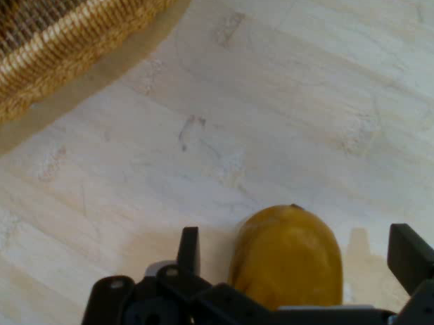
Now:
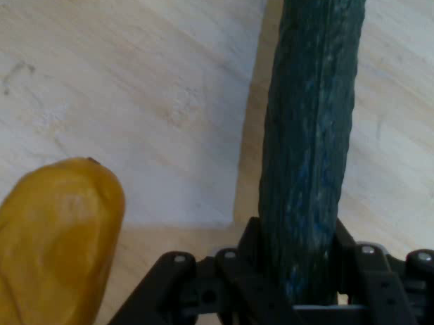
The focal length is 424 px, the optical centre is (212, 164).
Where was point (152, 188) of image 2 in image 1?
[343, 223]
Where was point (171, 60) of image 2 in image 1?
[336, 88]
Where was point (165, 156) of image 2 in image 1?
[350, 188]
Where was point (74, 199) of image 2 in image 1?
[300, 252]
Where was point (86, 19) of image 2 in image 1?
[243, 63]
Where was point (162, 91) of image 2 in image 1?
[332, 121]
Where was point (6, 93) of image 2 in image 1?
[184, 149]
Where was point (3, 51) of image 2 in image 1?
[172, 108]
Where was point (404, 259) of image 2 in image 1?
out of view
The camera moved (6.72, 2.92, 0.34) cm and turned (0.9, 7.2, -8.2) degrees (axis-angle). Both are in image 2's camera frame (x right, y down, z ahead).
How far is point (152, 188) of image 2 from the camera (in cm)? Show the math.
In image 1: (343, 223)
Lens distortion: small
With the camera's turn undone = (343, 223) rotated by (-0.9, -7.2, 8.2) degrees = (277, 242)
Parallax in x = 277 - 152 = 125 px
Pixels from centre = 277 - 212 = 65 px
Depth = (focal length * move right - pixels from centre * move ahead) / parallax = (424 * 6.72 - 65 * 0.34) / 125 = (2849.28 - 22.1) / 125 = 2827.18 / 125 = 22.6 cm
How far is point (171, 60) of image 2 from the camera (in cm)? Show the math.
In image 1: (336, 88)
Lens distortion: small
With the camera's turn undone = (336, 88) rotated by (-0.9, -7.2, 8.2) degrees = (289, 111)
Parallax in x = 289 - 171 = 118 px
Pixels from centre = 289 - 212 = 77 px
Depth = (focal length * move right - pixels from centre * move ahead) / parallax = (424 * 6.72 - 77 * 0.34) / 118 = (2849.28 - 26.18) / 118 = 2823.1 / 118 = 23.9 cm
